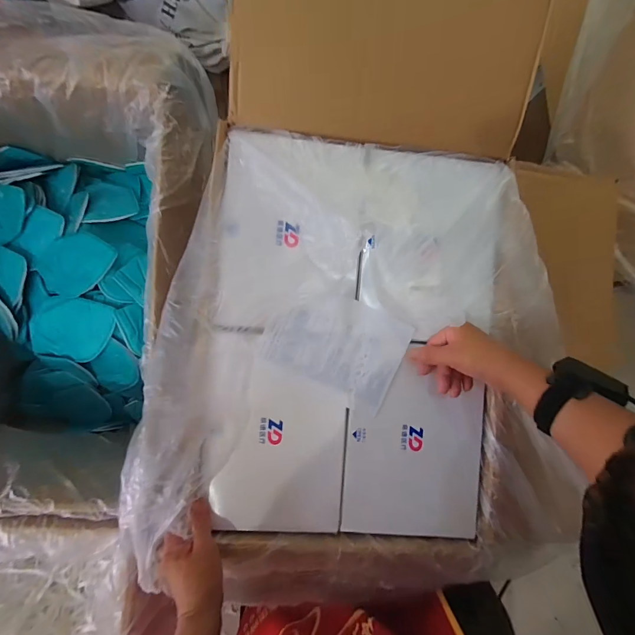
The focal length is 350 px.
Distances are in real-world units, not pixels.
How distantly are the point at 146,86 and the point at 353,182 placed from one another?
295 mm

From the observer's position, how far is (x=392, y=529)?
48.1cm

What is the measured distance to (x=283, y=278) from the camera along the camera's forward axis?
1.584 ft

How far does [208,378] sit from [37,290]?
416 millimetres

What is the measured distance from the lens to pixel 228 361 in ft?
1.521

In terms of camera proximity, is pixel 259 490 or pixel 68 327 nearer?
pixel 259 490

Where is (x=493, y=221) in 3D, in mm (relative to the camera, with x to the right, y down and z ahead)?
(241, -132, 483)

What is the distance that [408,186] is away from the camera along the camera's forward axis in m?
0.485

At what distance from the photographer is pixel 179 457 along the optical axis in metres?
0.431

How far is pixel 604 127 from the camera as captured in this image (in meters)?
0.608

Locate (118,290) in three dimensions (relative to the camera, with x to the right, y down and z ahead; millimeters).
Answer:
(-350, -48, 622)

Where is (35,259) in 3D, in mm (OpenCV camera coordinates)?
(-489, -101, 613)

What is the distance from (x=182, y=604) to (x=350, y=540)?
21.4 cm

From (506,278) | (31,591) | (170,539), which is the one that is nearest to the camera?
(170,539)

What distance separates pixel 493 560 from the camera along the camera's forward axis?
471 millimetres

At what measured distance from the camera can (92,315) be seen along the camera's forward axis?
0.620 m

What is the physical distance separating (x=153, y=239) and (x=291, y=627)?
0.580 meters

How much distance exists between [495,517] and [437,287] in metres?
0.321

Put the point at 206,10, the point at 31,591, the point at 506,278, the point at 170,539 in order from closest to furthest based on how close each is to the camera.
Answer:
the point at 170,539
the point at 506,278
the point at 31,591
the point at 206,10

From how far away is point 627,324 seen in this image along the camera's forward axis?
1.194m

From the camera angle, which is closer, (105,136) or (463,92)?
(463,92)

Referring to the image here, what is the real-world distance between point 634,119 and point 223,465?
83.0 centimetres

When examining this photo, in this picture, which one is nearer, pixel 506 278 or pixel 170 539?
pixel 170 539
